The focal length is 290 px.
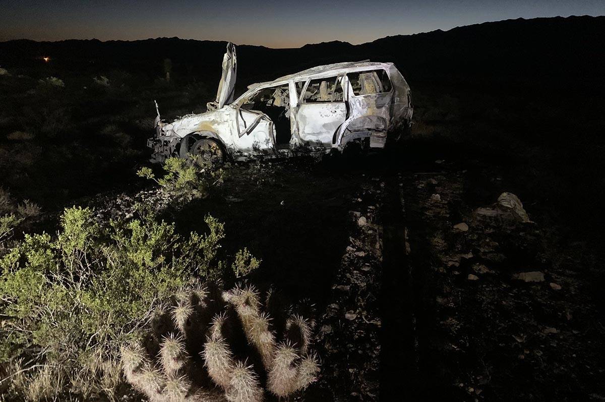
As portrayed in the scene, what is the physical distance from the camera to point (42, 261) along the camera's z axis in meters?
2.16

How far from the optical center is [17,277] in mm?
2010

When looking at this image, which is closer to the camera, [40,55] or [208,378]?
[208,378]

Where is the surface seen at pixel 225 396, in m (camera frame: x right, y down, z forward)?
(-0.50, 1.26, 1.87)

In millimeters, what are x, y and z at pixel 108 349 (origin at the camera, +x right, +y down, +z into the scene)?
(-1553, 1188, 2320)

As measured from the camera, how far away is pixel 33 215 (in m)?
4.47

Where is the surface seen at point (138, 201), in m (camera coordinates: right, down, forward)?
(-2.79, 0.00, 4.95)

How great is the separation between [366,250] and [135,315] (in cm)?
246

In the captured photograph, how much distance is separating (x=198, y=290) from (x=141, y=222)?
2.26 meters

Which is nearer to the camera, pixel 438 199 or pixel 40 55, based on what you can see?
pixel 438 199

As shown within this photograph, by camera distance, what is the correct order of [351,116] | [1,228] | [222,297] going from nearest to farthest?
[222,297] < [1,228] < [351,116]

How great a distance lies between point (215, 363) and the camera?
72.5 inches

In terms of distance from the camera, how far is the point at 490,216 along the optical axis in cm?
413

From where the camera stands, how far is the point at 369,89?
5965 mm

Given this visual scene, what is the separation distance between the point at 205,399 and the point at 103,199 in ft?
14.2

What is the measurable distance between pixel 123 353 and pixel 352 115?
512cm

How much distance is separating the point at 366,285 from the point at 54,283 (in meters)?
2.75

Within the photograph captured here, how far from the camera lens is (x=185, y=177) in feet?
16.1

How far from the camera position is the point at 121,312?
2.32 meters

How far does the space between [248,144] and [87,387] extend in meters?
4.54

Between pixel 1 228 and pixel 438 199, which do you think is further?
pixel 438 199

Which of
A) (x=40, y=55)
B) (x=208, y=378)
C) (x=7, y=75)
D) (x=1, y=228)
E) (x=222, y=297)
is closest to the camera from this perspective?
(x=208, y=378)

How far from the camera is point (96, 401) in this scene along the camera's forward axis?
6.64ft
